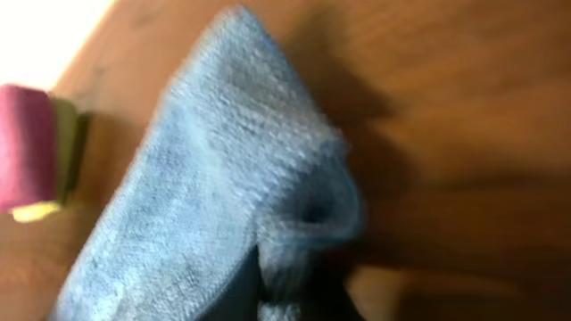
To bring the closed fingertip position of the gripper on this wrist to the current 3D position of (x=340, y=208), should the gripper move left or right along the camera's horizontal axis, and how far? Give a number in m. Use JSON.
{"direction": "right", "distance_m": 0.019}

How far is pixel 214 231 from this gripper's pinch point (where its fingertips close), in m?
0.043

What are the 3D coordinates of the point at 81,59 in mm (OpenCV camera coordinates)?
(-305, -152, 434)

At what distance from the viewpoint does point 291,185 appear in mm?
99

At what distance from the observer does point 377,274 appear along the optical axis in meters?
0.082

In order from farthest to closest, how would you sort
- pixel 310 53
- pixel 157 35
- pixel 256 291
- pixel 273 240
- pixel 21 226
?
pixel 21 226
pixel 157 35
pixel 310 53
pixel 273 240
pixel 256 291

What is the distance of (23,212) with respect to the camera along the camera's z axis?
1.100 ft

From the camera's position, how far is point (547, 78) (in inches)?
2.65

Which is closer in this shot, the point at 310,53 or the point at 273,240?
the point at 273,240

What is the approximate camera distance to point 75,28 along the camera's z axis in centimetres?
44.1

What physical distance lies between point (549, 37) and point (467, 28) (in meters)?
0.019

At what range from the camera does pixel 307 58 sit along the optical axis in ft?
0.395

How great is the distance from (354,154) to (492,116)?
38 mm

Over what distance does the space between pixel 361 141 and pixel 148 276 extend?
0.132 m

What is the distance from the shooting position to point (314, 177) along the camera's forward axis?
0.317 ft

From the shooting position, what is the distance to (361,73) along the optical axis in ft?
0.332

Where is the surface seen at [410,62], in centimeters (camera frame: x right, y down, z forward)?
(4.0, -3.0, 9.0)

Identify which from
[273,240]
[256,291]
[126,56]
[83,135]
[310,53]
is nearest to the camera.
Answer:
[256,291]

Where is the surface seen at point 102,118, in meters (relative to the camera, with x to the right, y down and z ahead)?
(-0.183, -0.042, 0.292)

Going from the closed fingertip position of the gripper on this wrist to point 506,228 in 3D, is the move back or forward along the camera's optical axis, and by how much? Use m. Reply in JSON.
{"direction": "back", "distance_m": 0.029}

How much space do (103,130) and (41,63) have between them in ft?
1.240

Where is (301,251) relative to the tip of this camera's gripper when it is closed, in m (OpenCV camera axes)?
(0.006, -0.008, -0.010)

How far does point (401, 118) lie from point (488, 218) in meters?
0.036

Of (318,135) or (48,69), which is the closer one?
(318,135)

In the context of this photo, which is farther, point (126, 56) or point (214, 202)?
point (126, 56)

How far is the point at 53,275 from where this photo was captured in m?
0.277

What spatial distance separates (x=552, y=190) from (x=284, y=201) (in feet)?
0.228
